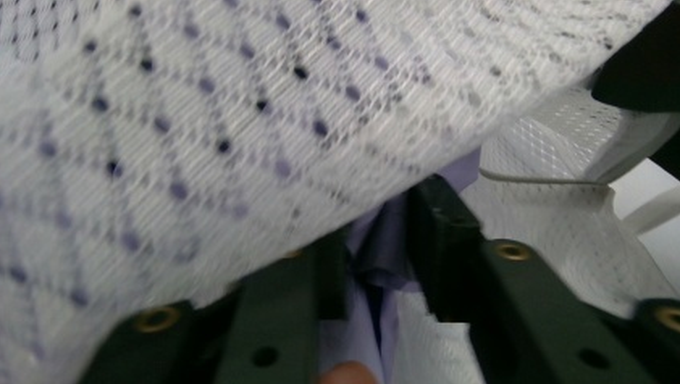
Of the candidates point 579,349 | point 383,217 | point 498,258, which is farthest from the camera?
point 383,217

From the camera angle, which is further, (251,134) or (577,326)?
(251,134)

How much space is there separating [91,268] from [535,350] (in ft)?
0.307

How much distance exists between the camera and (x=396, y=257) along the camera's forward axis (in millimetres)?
93

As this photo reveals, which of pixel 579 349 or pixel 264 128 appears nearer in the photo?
pixel 579 349

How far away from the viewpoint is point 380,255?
92 millimetres

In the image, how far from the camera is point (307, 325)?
5.5 cm

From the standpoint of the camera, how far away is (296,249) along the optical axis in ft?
0.253

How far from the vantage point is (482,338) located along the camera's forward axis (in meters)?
0.068

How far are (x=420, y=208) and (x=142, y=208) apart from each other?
6.7 centimetres

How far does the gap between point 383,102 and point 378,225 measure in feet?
0.105

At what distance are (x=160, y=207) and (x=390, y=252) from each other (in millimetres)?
58

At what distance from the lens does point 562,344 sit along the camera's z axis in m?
0.047

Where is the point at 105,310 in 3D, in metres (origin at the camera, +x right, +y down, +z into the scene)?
(-0.057, 0.029, 0.084)

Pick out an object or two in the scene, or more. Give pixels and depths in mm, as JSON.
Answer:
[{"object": "lilac garment", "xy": [386, 241], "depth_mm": 93}]

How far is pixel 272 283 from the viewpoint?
0.066 metres

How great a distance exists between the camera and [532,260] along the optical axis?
68mm

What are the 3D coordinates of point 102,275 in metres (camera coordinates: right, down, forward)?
(-0.057, 0.020, 0.084)
